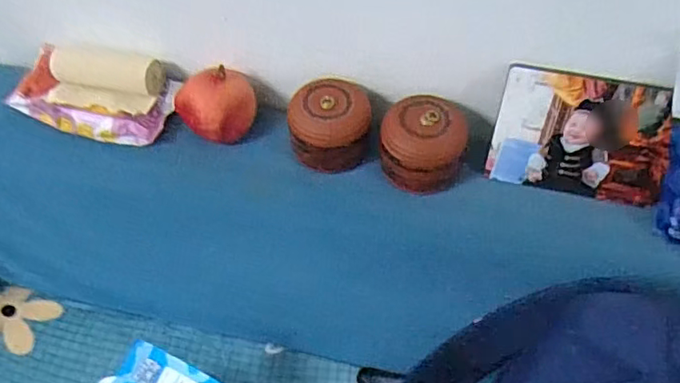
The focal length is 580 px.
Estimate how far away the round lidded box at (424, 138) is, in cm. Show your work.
Endpoints: (424, 94), (424, 193)
Physical span ≈ 11.9 cm
Span in the image = 193 - 94 = 99 px
Depth = focal length * physical span / span in the image = 580 * 11.9 / 99 = 69.7 cm
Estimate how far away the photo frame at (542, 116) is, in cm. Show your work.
Endpoints: (496, 118), (669, 150)
Physical span ≈ 20.5 cm
Span in the image = sqrt((669 - 496)^2 + (150 - 118)^2) = 176 px
Depth = focal length * physical span / span in the image = 580 * 20.5 / 176 = 67.6 cm
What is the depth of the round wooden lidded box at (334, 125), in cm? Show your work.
Endpoints: (329, 77), (329, 173)
Physical span ≈ 12.0 cm
Span in the image = 173 - 77 = 96 px
Depth = focal length * physical span / span in the image = 580 * 12.0 / 96 = 72.5 cm
